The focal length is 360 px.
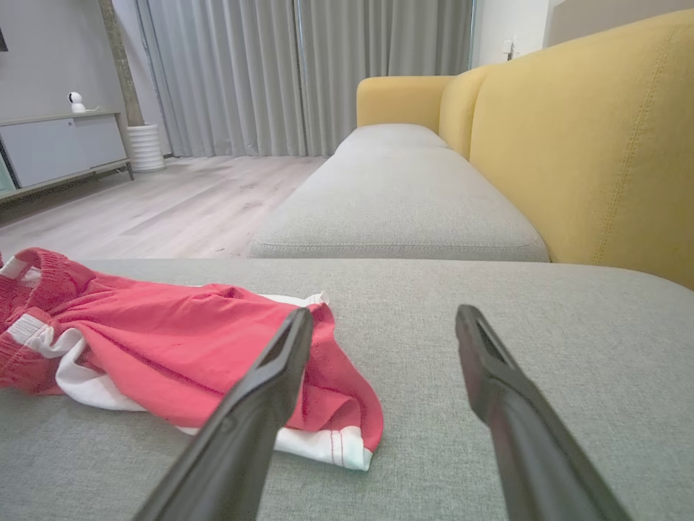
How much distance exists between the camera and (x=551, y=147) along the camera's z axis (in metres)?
0.67

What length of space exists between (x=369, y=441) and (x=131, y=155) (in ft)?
11.21

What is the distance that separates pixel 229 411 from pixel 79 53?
12.007 feet

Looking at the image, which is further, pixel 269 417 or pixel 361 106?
pixel 361 106

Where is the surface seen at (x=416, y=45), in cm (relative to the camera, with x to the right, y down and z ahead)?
(63.0, -192.2, 328.6)

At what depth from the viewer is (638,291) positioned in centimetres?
35.3

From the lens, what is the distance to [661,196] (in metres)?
0.46

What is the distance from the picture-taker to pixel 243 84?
3.61m

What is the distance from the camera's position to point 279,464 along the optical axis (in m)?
0.19

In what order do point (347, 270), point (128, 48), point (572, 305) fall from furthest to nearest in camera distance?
point (128, 48), point (347, 270), point (572, 305)

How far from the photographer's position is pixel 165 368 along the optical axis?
24.2 cm

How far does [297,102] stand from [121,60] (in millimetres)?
1420

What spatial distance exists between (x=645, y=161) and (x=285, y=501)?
1.903ft

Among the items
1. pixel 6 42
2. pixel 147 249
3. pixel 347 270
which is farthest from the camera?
pixel 6 42

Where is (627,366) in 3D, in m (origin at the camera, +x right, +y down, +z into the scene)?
(0.211, 0.079, 0.242)

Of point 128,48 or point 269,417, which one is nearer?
point 269,417

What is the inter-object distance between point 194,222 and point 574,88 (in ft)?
5.66

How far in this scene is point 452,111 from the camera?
1908mm

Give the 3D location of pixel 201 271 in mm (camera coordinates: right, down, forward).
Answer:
(-169, 14, 433)

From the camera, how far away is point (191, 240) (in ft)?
5.38

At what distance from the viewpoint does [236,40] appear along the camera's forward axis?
11.365ft

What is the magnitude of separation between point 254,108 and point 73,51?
1.41 metres

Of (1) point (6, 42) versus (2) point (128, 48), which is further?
(2) point (128, 48)
